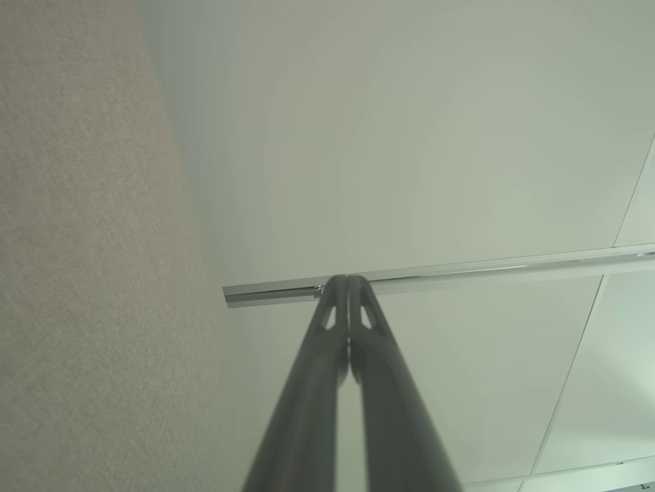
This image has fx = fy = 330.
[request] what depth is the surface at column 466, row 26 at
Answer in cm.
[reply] 58.7 centimetres.
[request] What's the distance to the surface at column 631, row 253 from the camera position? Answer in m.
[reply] 0.800 metres.
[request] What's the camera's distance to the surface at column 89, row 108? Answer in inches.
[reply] 9.3 inches.
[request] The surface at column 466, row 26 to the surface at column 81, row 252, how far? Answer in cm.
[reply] 67.7 centimetres.
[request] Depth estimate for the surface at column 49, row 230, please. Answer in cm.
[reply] 18.6 centimetres.
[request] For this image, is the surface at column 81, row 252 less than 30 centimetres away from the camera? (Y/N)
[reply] Y.
